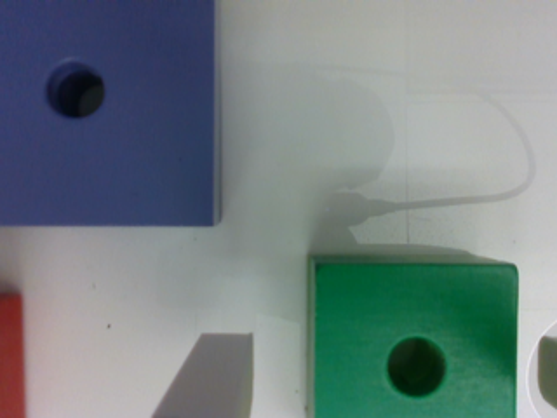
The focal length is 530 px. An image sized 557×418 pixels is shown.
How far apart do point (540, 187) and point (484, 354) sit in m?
0.07

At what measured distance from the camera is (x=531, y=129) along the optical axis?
0.19 metres

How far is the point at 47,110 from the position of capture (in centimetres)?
15.5

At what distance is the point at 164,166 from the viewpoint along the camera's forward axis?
15.6 cm

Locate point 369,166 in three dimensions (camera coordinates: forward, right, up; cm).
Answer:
(18.6, 3.1, 1.4)

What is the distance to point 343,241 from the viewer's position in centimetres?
18.6

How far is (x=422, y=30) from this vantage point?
7.33 inches

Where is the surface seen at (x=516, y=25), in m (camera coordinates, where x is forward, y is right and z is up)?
(0.187, 0.082, 0.063)

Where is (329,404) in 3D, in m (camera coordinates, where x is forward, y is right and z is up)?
(0.156, 0.015, -0.057)

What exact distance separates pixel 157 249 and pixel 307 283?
0.05 meters

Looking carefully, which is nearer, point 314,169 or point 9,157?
point 9,157

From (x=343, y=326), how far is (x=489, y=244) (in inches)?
2.64

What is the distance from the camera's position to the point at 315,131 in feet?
0.61

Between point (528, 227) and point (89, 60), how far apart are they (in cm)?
15.3

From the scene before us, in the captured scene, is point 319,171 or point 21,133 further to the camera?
point 319,171

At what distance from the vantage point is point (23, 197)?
0.508 feet

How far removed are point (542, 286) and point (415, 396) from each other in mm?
66

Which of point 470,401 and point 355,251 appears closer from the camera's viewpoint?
point 470,401

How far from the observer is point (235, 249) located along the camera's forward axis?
0.609 feet

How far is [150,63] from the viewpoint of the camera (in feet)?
0.51
